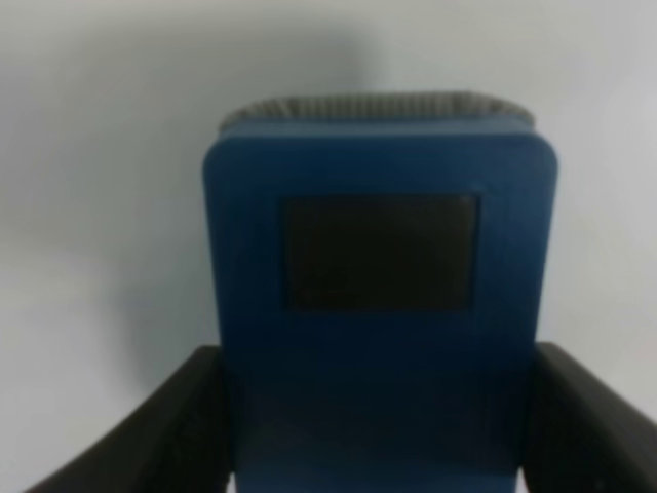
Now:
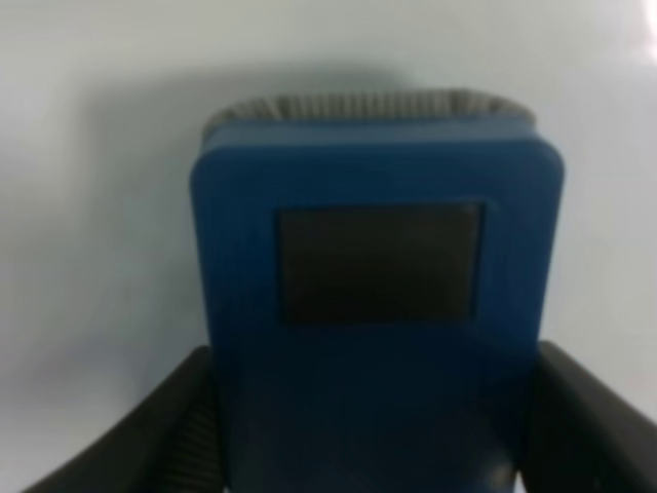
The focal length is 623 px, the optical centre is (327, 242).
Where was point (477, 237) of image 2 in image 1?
moved
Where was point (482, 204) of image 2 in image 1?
moved
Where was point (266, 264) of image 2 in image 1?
moved
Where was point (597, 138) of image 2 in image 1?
out of view
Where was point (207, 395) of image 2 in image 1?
on the gripper
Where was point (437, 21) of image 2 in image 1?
out of view
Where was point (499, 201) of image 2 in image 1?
moved
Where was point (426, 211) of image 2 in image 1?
moved
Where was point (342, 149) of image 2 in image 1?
moved
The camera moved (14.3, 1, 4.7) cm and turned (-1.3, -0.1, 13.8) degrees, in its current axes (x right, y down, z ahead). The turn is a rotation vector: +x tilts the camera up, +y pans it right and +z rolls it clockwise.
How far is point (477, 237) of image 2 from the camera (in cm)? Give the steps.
Match in image 1: it moved, so can't triangulate
Estimated depth ~ 9.3 cm
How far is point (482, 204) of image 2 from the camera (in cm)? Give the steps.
Match in image 1: it moved, so can't triangulate
Estimated depth ~ 9.1 cm
